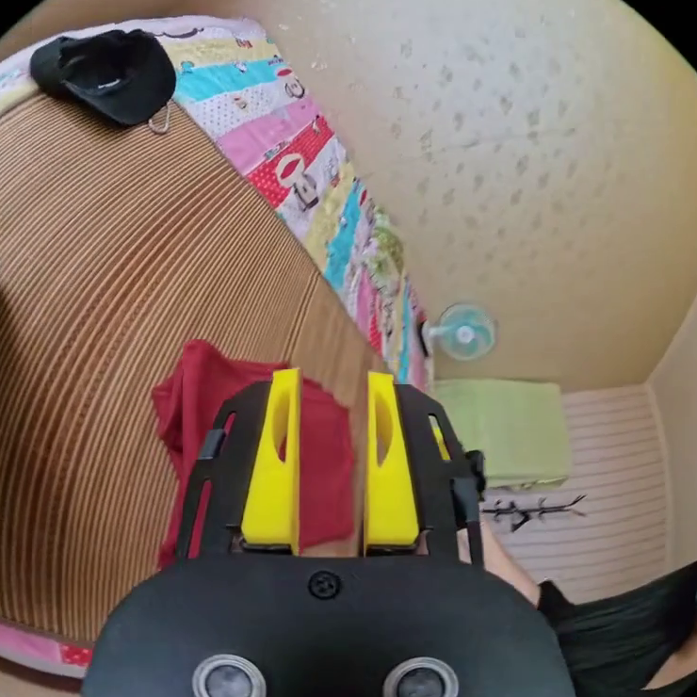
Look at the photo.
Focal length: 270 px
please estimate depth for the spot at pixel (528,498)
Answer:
In camera coordinates, the spot at pixel (528,498) has a depth of 2.020 m.
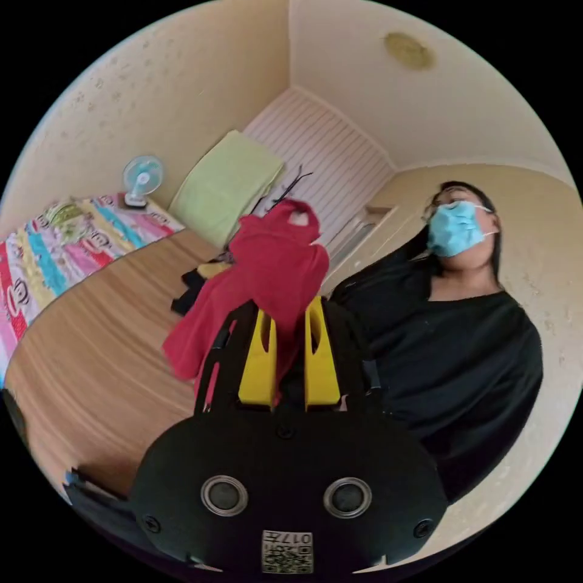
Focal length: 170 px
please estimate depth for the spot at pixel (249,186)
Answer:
In camera coordinates, the spot at pixel (249,186) has a depth of 2.008 m.
